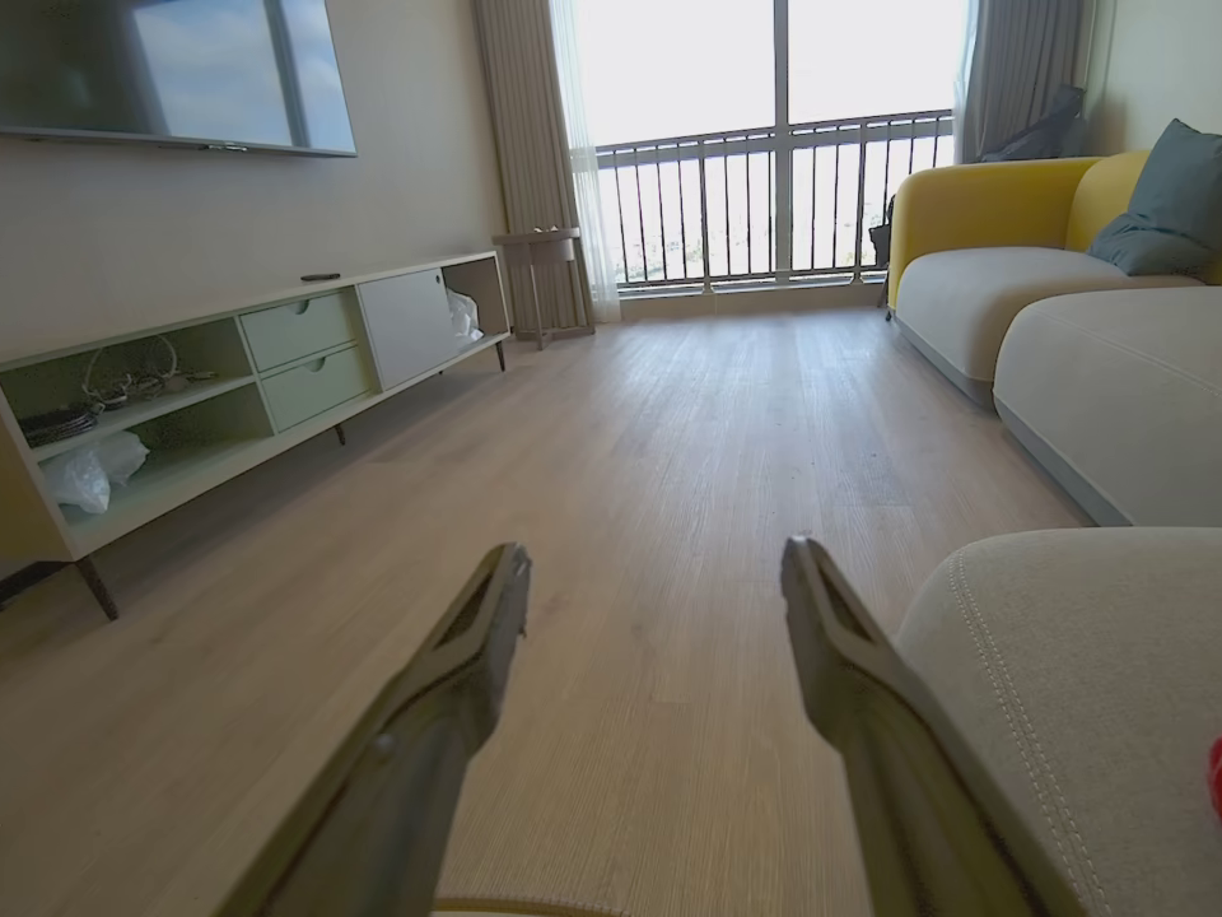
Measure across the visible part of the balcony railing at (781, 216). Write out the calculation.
Actual size ≈ 75.1 cm
Edge pixels: (773, 127), (788, 280)
Size in pixels = √((788 − 773)² + (280 − 127)²) = 154 px
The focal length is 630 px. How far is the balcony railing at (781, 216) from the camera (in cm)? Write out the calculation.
Depth = focal length × actual size / size in pixels = 630 × 75.1 / 154 = 307.2 cm
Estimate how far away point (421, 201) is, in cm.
259.7
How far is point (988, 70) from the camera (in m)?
2.68
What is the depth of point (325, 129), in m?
1.96
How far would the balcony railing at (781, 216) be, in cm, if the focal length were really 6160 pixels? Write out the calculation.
Depth = focal length × actual size / size in pixels = 6160 × 75.1 / 154 = 3004.0 cm
